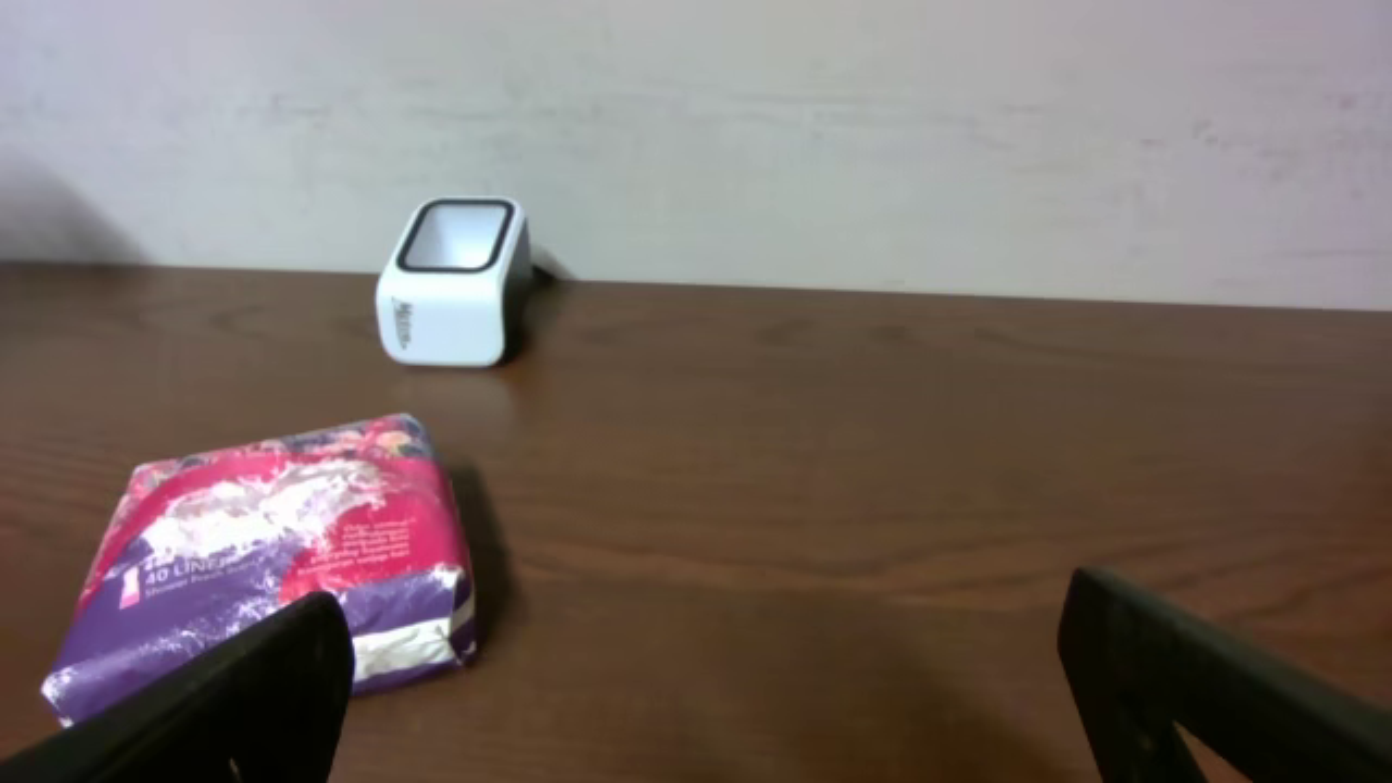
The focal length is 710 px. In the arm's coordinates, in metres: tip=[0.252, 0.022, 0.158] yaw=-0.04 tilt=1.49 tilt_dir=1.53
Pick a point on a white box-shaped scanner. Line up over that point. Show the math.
White box-shaped scanner: pixel (457, 279)
Spot straight below the gripper: below the image
Offset right in the image ≈ -0.158 m
Offset up in the image ≈ 0.377 m
Image right, in the arm's axes = (cos(yaw), sin(yaw)) = (cos(-0.04), sin(-0.04)) = (0.999, -0.040)
Image up, in the arm's axes = (-sin(yaw), cos(yaw)) = (0.040, 0.999)
Move = offset right × image right + offset up × image up = -0.158 × (0.999, -0.040) + 0.377 × (0.040, 0.999) = (-0.143, 0.383) m
Goal = tip + move = (0.252, 0.022) + (-0.143, 0.383) = (0.109, 0.405) m
Length of the move = √((-0.143)² + 0.383²) = 0.409 m
Lined up before the move (within 0.02 m)? 0.409 ≥ 0.02, so no
